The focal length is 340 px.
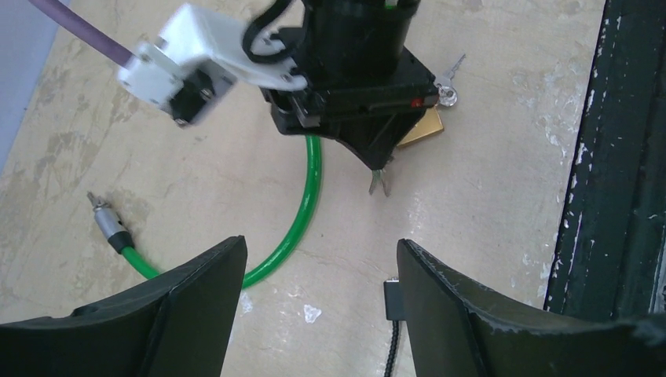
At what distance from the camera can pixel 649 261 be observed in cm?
23.7

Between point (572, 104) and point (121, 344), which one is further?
point (572, 104)

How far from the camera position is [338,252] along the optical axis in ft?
1.025

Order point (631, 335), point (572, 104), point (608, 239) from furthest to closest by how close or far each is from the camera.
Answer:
point (572, 104), point (608, 239), point (631, 335)

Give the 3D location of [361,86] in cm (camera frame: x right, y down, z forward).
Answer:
(1.2, -5.5, 17.7)

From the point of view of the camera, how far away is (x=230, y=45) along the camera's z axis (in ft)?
0.538

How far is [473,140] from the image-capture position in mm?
295

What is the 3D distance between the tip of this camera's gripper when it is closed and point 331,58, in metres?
0.096

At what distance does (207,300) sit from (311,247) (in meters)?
0.220

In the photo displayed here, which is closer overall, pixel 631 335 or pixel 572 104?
pixel 631 335

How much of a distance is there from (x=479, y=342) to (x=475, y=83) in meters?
0.287

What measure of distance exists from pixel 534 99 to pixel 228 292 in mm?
288

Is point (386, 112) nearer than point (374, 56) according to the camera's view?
No

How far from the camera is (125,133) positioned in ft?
1.401

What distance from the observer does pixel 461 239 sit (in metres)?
0.282

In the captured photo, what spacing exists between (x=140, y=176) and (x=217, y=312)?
0.360 meters

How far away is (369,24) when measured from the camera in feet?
0.521

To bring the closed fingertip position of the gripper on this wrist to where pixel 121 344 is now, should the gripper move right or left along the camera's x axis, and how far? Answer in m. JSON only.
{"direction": "left", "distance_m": 0.032}

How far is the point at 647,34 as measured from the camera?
0.867ft

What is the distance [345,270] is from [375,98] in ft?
0.573

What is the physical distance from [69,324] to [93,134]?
49.0cm

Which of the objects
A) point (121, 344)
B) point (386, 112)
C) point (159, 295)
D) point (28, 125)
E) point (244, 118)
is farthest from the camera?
point (28, 125)

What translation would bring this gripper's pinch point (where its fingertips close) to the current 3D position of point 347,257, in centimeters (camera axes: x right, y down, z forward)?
(1.6, 3.6, 16.1)

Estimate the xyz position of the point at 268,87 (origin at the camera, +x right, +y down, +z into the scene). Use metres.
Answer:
(-0.036, -0.053, 0.171)

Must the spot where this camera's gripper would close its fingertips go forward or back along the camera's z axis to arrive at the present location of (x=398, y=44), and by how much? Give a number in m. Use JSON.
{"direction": "forward", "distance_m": 0.027}

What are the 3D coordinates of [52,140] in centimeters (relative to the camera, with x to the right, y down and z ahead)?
(-40.3, -7.1, 46.9)

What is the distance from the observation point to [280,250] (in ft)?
1.046
